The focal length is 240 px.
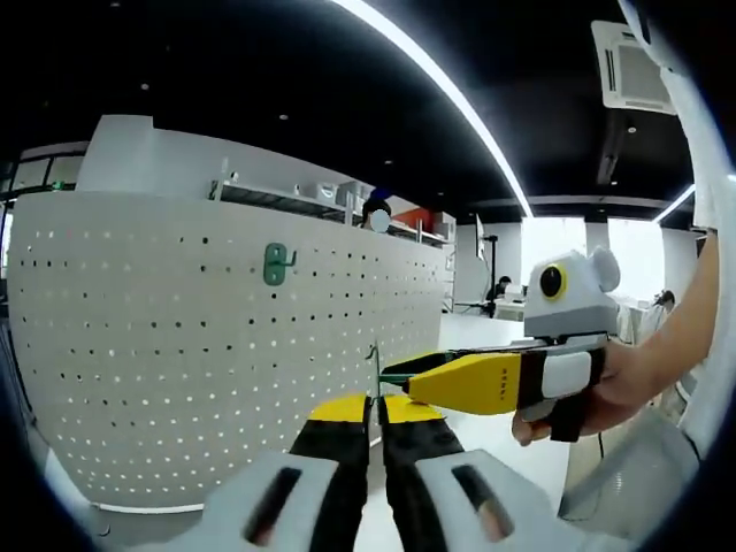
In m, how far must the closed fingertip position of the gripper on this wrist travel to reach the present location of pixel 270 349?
0.159

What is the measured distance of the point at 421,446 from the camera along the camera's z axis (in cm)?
6.2

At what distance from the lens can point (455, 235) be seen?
543.0cm

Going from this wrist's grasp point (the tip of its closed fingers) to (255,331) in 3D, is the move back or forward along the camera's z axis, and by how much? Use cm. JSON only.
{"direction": "forward", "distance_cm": 10.4}

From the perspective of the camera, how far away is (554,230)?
4250mm

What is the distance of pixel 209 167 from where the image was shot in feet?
6.628

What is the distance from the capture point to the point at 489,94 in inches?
70.15

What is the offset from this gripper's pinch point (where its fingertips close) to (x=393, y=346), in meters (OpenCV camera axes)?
(0.040, 0.060, 0.273)

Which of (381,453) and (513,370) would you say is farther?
(381,453)

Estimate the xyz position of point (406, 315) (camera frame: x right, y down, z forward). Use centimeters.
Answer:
(6.1, 6.0, 41.7)

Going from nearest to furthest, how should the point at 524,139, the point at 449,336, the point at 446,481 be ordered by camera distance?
the point at 446,481
the point at 449,336
the point at 524,139

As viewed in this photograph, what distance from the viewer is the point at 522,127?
2166 millimetres

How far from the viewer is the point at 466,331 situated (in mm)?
1362

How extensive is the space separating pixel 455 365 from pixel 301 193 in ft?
10.441

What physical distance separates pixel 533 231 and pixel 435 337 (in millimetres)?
5532

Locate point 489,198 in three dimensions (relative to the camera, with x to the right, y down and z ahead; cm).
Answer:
(245.6, -172.0, 443.6)

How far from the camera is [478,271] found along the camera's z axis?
4.988 metres

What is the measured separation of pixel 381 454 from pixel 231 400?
0.928ft

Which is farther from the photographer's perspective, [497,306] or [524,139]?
[497,306]

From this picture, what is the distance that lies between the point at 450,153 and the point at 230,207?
3.568 metres

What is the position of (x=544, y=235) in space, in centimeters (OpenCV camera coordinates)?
(390.0, -103.3, 440.0)

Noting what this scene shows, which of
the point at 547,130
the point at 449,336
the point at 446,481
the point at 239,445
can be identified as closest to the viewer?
the point at 446,481

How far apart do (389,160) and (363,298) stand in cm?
344.3

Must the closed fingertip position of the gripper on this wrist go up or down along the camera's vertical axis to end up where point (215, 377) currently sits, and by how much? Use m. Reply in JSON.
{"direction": "down", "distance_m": 0.047}

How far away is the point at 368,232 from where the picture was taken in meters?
0.338

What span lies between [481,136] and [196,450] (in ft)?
9.674
